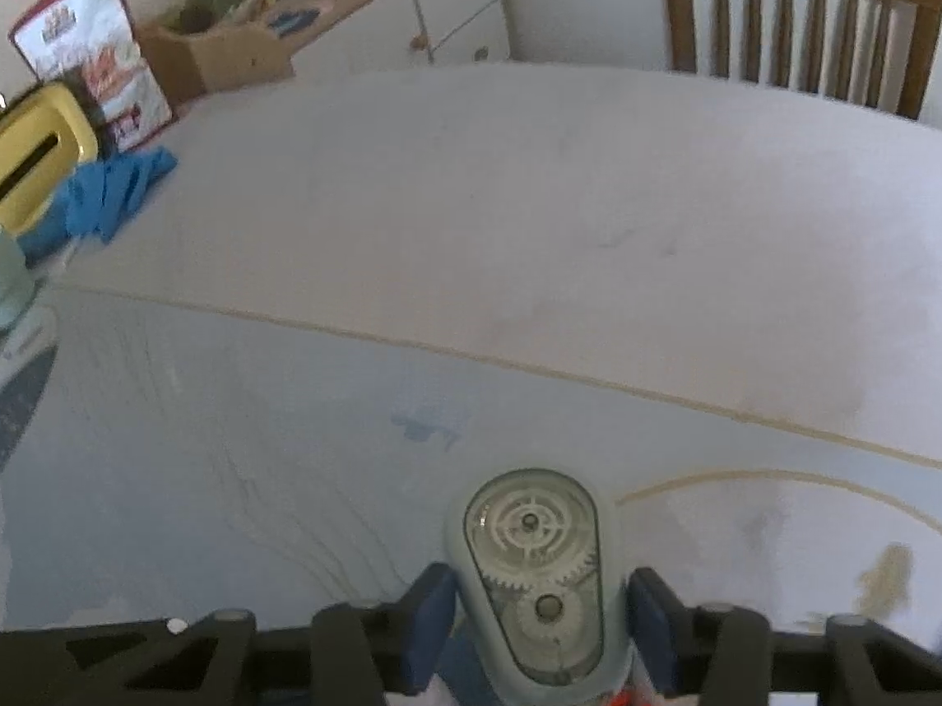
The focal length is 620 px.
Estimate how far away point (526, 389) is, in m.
0.267
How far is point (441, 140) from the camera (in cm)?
39.6
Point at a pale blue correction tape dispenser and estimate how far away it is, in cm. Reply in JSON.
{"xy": [534, 574], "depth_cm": 13.2}
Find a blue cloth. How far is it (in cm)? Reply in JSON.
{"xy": [110, 196], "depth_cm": 42.1}
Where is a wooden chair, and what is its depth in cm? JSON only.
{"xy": [801, 17], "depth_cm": 79.0}
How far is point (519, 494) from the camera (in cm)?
14.3
